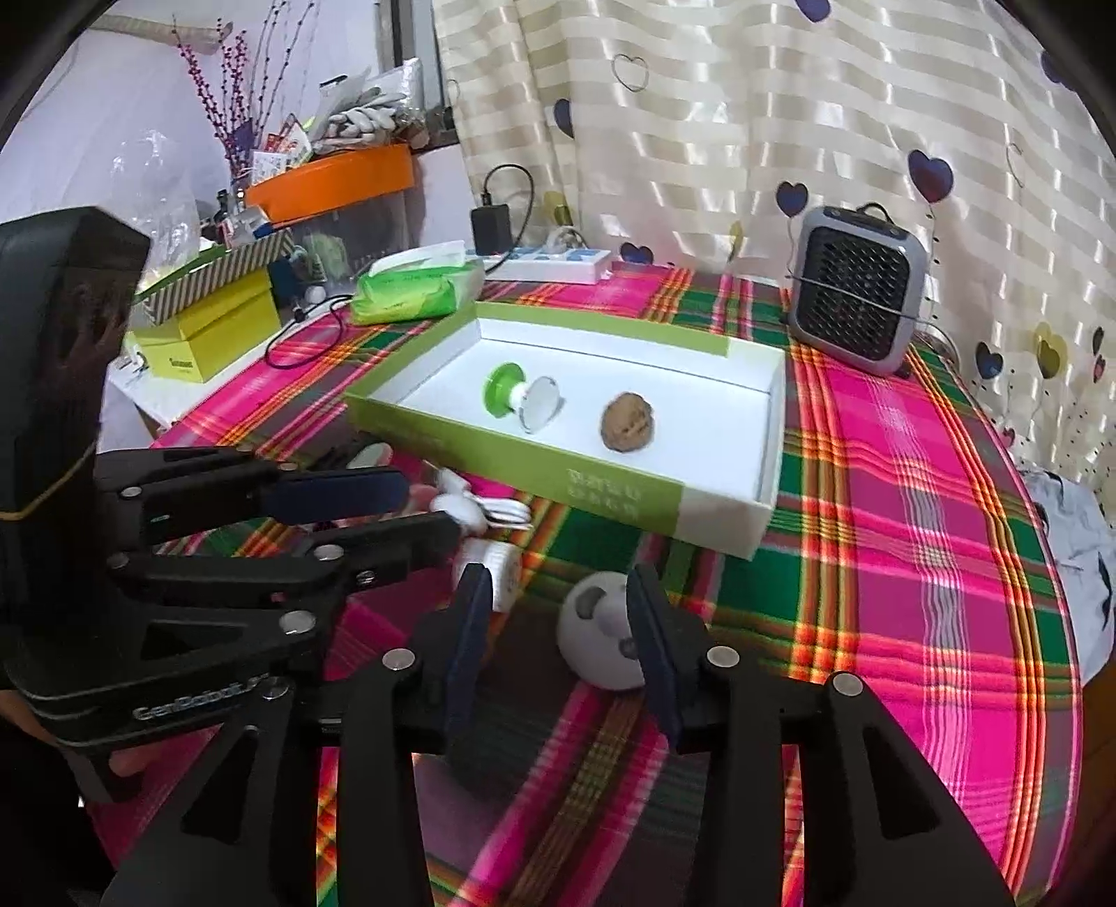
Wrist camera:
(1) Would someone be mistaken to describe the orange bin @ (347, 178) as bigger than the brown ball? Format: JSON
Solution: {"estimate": "no"}
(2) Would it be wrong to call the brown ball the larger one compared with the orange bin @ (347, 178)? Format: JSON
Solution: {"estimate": "yes"}
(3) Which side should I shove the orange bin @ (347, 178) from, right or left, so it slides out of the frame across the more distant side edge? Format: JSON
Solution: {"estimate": "left"}
